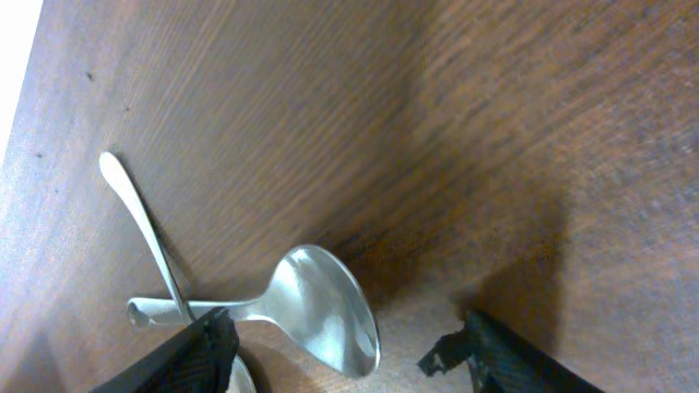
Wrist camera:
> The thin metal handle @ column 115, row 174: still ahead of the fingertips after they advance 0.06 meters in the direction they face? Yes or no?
Yes
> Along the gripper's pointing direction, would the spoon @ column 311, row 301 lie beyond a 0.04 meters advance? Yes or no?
No
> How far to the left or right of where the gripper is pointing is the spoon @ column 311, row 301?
0.011 meters to the left
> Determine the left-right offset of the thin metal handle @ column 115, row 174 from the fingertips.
0.131 meters to the left
